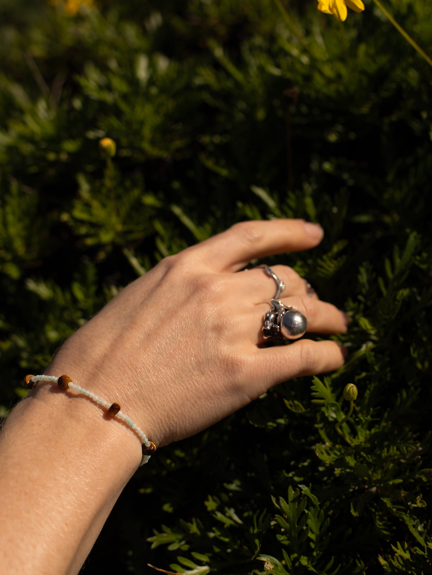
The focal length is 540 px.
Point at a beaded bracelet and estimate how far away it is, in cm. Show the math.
Pixel: (111, 407)
Edge pixels: (25, 376), (155, 446)
Span in pixels = √((155 - 25)² + (446 - 376)²) = 148 px
Real span ≈ 6.2 cm
Distance from the camera = focal length · real span / span in pixels = 540 · 6.2 / 148 = 22.6 cm
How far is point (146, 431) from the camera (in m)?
0.230
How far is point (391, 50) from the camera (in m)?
0.324
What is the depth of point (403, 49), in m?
0.321
